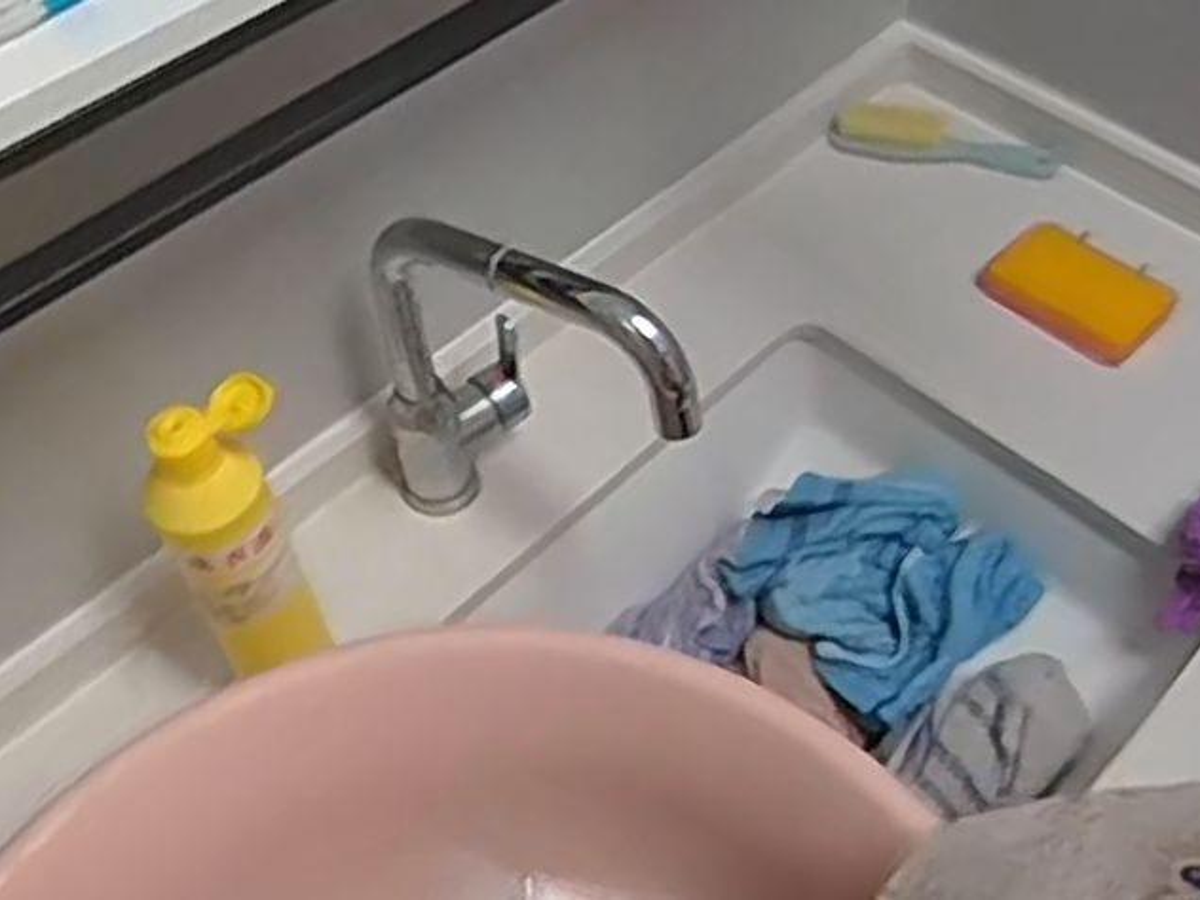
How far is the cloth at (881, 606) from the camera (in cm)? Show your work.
Edge pixels: (790, 484), (967, 661)
Real size ≈ 15.8 cm
Size in pixels = √((967 − 790)² + (661 − 484)²) = 250 px
Focal length ≈ 1340 px
Depth = focal length × real size ÷ size in pixels = 1340 × 15.8 ÷ 250 = 84.7 cm
